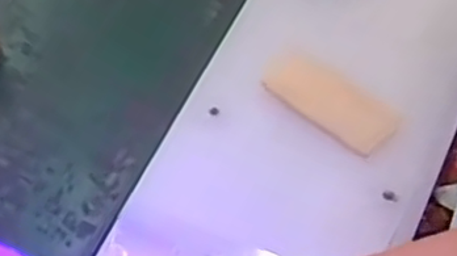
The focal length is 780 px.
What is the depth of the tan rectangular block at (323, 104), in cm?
75.8
